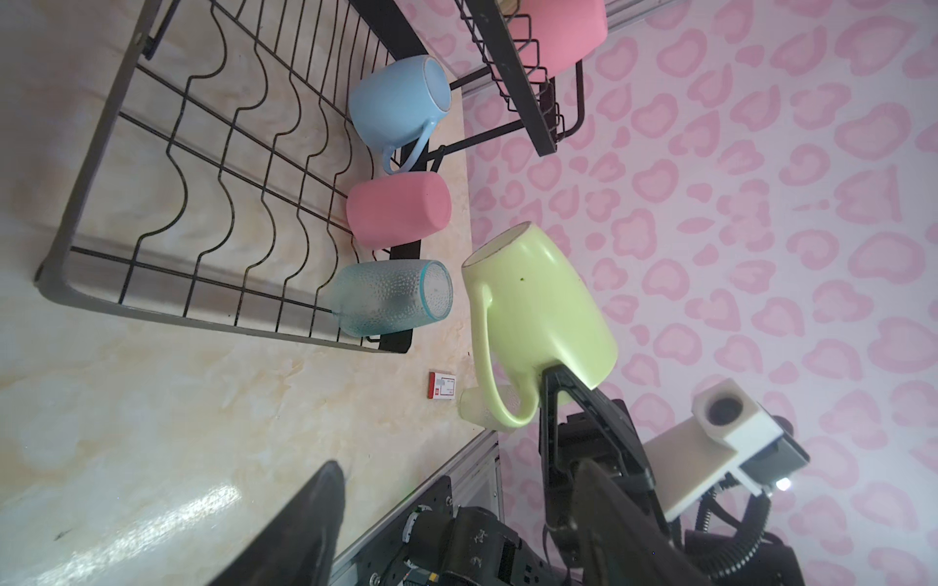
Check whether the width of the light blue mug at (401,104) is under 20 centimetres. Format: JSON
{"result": true}
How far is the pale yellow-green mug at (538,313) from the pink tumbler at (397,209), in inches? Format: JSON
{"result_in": 8.3}
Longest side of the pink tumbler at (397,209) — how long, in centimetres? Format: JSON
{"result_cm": 12.2}
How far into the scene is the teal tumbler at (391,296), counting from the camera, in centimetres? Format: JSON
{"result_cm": 32.1}
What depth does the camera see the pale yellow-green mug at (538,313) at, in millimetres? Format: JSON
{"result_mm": 207}
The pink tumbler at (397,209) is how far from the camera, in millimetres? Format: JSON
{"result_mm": 353}
